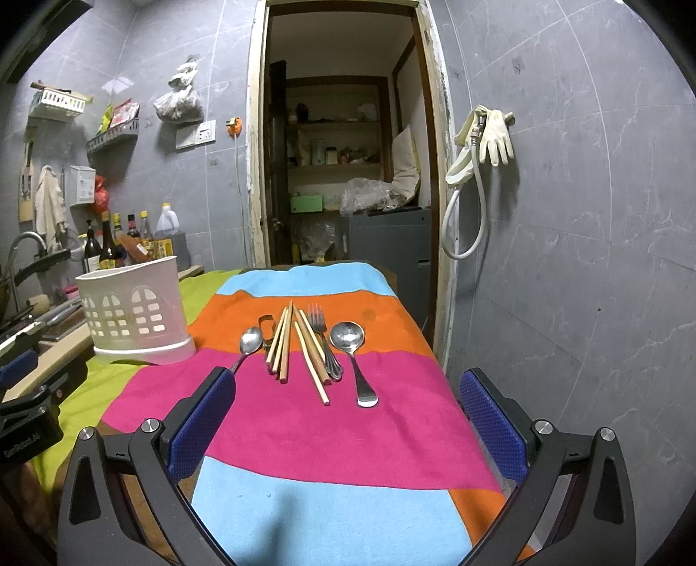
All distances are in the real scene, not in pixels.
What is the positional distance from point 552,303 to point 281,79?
6.373ft

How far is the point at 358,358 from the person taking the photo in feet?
0.970

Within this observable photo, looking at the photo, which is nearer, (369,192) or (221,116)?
(221,116)

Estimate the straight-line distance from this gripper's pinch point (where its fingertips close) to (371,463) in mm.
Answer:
88

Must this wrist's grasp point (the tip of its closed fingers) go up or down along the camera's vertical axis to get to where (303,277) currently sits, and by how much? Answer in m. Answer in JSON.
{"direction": "up", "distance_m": 0.067}

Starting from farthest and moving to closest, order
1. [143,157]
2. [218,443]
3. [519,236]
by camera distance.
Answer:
[143,157] → [519,236] → [218,443]

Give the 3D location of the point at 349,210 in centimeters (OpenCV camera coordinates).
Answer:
(2.4, -43.0, 138.2)

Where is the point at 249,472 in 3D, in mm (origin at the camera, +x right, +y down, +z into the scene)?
(-66, 125, 144)

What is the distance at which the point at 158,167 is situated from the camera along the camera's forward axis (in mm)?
775

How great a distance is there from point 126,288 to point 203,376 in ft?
0.483

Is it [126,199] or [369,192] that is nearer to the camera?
[126,199]

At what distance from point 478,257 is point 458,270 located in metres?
0.098

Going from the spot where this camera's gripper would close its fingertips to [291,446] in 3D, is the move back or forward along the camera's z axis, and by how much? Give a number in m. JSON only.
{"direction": "forward", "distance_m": 0.042}

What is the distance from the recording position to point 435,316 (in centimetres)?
112.1

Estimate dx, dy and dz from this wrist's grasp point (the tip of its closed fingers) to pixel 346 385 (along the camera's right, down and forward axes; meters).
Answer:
(-0.001, 0.054, 0.117)

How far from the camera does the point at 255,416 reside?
201 millimetres

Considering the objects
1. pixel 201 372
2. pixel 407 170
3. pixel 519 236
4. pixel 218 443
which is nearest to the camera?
pixel 218 443

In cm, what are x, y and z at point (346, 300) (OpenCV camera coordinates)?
(0.3, 1.6, 46.1)

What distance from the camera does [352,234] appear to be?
1.286 m

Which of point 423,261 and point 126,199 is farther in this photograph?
point 423,261

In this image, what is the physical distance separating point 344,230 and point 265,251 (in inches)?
22.47

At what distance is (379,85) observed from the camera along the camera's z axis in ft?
5.786

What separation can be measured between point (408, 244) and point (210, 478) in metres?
1.333

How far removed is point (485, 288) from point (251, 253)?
0.884m

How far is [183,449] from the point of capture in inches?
2.37

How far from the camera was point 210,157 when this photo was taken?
2.617 ft

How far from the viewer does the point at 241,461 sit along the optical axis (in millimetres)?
153
